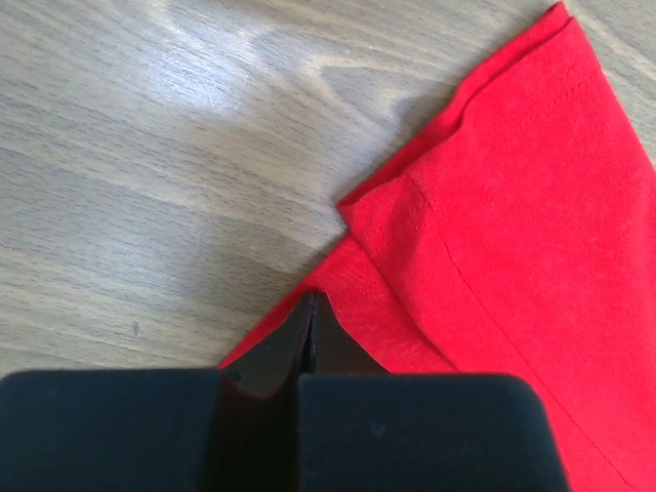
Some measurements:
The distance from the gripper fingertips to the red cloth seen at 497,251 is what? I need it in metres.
0.076m
